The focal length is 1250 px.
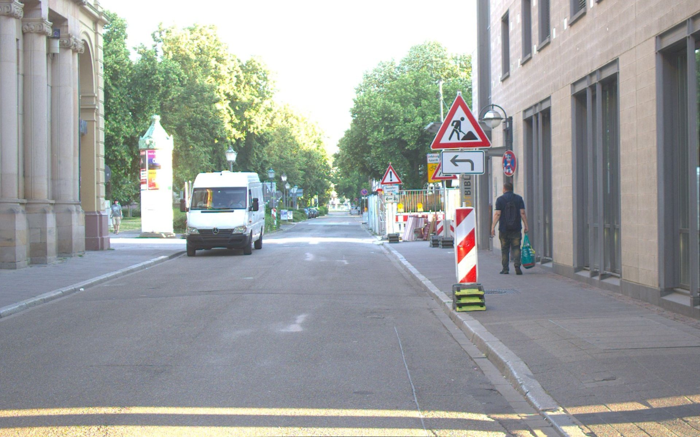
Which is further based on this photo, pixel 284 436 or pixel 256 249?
pixel 256 249

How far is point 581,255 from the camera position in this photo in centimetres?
2207

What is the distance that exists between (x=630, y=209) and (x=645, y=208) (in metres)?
2.34

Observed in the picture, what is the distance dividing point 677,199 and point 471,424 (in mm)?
7799

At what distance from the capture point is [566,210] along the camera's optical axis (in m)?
23.6

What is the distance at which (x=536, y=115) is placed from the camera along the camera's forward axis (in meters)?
27.7

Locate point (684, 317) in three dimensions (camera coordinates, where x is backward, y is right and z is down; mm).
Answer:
(-14824, 3992, 1220)

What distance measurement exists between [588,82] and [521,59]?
8.60m

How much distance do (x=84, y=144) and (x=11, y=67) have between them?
6203 mm

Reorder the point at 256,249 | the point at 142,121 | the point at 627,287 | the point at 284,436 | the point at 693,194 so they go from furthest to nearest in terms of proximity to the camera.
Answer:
1. the point at 142,121
2. the point at 256,249
3. the point at 627,287
4. the point at 693,194
5. the point at 284,436

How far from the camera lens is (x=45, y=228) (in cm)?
3021

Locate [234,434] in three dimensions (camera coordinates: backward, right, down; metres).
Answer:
(-8.35, -0.76, 1.46)

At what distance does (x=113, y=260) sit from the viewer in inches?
1243

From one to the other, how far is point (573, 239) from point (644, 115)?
602 cm

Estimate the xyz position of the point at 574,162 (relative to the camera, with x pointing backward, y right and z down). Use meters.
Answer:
(-22.76, 4.14, -0.94)

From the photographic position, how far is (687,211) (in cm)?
1570

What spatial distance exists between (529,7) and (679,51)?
43.1ft

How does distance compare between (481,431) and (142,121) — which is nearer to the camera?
(481,431)

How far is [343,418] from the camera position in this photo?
8.94m

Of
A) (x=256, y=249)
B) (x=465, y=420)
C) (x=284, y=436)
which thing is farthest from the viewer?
(x=256, y=249)

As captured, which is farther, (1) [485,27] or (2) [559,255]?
(1) [485,27]

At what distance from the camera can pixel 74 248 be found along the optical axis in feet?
108

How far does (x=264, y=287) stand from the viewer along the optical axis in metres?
21.9
